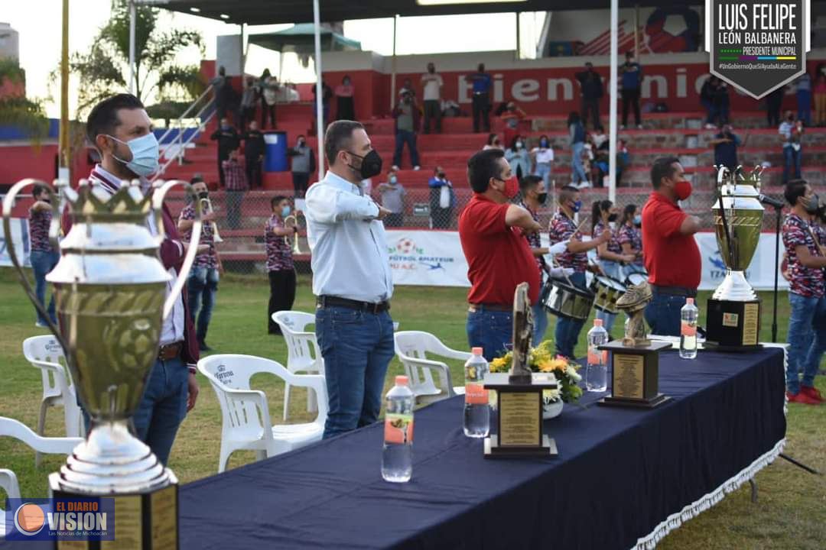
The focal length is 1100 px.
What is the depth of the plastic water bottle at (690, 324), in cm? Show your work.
Opposite edges: (691, 297), (688, 359)
True size: about 32.5 cm
Apparent size = sqrt((691 - 688)^2 + (359 - 297)^2) = 62 px
Depth = focal length * true size / apparent size = 1100 * 32.5 / 62 = 576.6 cm
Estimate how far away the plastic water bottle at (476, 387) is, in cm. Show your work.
Opposite edges: (476, 347), (476, 438)
True size: about 31.8 cm
Apparent size = 438 - 347 = 91 px
Depth = focal length * true size / apparent size = 1100 * 31.8 / 91 = 384.4 cm
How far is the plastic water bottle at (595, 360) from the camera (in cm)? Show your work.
Opposite edges: (598, 318), (596, 393)
True size: about 33.0 cm
Apparent size = sqrt((598 - 596)^2 + (393 - 318)^2) = 75 px
Depth = focal length * true size / apparent size = 1100 * 33.0 / 75 = 484.0 cm
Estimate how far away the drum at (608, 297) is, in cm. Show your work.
Opposite edges: (591, 281), (623, 294)
True size: about 27.4 cm
Apparent size = sqrt((623 - 591)^2 + (294 - 281)^2) = 35 px
Depth = focal length * true size / apparent size = 1100 * 27.4 / 35 = 861.1 cm
